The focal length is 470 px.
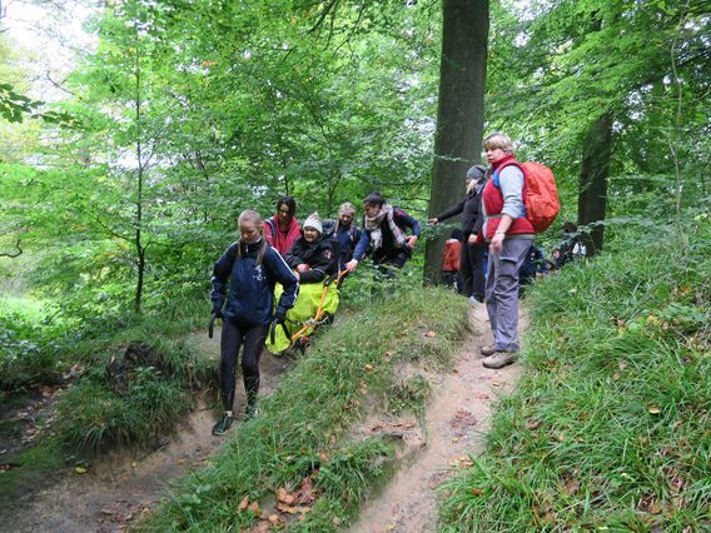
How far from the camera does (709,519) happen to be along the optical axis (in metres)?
2.19

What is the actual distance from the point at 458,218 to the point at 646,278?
3875mm

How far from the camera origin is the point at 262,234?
16.9ft

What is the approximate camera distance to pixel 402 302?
218 inches

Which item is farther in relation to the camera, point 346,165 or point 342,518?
point 346,165

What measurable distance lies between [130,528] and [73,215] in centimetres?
459

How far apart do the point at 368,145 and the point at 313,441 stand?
5.30 meters

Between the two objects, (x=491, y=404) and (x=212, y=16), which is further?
(x=212, y=16)

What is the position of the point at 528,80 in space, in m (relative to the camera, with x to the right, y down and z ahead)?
(4.31, -4.62, 11.72)

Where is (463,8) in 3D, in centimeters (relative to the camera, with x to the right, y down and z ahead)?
(167, -398, 725)

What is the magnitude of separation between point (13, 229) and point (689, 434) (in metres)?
8.18

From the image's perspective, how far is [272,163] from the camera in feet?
25.1

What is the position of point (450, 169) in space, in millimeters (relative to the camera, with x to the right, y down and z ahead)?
(1484, -1526, 7400)

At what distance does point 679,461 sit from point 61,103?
7.34 m

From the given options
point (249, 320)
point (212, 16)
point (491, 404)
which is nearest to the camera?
point (491, 404)

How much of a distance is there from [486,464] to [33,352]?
581cm

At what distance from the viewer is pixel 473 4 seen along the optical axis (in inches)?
284

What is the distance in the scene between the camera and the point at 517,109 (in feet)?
33.0

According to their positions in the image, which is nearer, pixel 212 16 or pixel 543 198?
pixel 543 198

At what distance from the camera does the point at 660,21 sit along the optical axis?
641 cm

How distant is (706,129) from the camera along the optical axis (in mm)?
6975

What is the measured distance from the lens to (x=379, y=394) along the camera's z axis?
13.5ft

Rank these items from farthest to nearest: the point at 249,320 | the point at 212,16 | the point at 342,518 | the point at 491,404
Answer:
the point at 212,16
the point at 249,320
the point at 491,404
the point at 342,518
